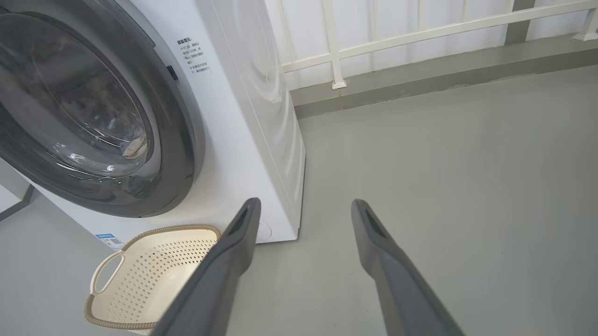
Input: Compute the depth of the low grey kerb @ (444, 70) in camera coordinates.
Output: About 99.6 cm.
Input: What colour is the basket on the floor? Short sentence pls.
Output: The basket is cream.
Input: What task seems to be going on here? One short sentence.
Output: It looks like a laundry task, but nothing is being handled yet.
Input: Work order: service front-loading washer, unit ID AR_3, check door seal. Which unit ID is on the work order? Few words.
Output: Unit ID AR_3
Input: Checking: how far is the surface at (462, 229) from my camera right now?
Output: About 48.9 cm.
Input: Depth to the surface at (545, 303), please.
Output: About 34.2 cm.
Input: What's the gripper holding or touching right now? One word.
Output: Nothing
